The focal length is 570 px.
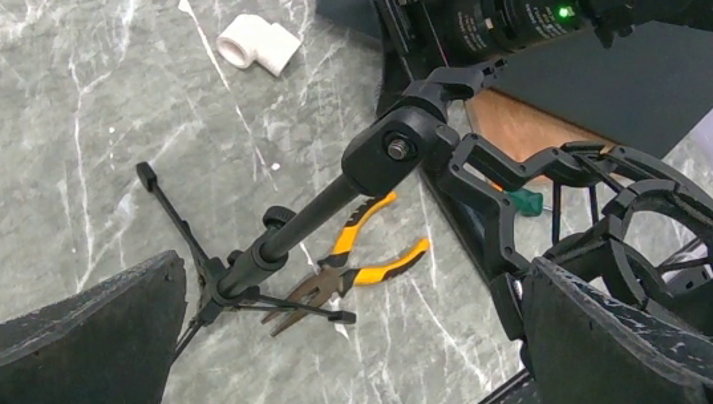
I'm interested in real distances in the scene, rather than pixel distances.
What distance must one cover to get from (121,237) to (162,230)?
0.093 feet

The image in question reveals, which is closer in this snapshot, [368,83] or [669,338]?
[669,338]

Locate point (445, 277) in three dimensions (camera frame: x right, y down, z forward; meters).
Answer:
(0.081, 0.068, 0.519)

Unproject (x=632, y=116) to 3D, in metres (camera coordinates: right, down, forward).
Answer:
(0.304, -0.094, 0.616)

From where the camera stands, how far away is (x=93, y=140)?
427 mm

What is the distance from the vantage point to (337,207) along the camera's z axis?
0.21m

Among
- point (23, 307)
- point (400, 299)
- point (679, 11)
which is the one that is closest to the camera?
point (679, 11)

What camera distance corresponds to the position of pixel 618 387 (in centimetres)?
8.9

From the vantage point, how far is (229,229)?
448 millimetres

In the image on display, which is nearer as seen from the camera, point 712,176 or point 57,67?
point 57,67

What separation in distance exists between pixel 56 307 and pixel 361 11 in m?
0.46

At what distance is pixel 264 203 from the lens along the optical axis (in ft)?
1.54

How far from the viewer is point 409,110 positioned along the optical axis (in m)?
0.17

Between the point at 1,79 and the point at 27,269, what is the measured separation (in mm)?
141

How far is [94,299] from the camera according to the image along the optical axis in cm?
10.8

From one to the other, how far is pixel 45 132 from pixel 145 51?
0.10 m

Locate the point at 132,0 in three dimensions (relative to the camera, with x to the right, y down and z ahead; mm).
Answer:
(-186, -167, 479)

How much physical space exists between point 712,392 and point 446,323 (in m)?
0.45

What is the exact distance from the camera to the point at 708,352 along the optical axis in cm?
8.5

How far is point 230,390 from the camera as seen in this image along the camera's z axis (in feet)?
1.34

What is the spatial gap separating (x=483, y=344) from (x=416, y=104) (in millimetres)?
389

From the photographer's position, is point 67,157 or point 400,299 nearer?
point 67,157

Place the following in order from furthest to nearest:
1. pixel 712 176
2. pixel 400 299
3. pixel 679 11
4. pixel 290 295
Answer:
pixel 712 176, pixel 400 299, pixel 290 295, pixel 679 11
